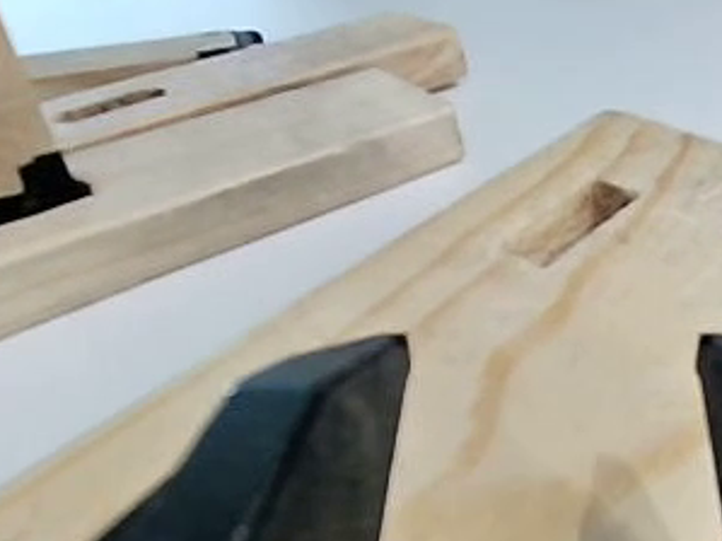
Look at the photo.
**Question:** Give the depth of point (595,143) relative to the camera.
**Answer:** Roughly 18.2 centimeters from the viewpoint.

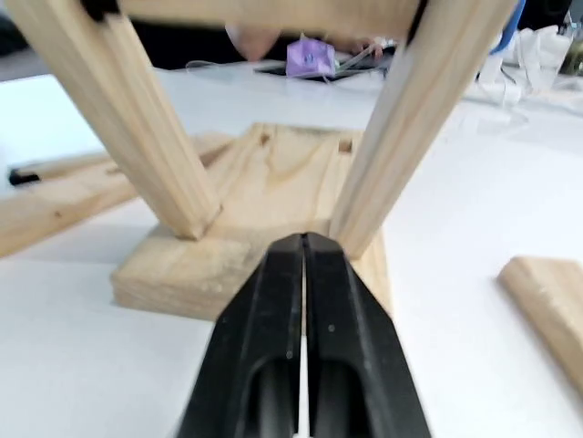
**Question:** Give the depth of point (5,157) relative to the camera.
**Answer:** Roughly 28.4 centimeters from the viewpoint.

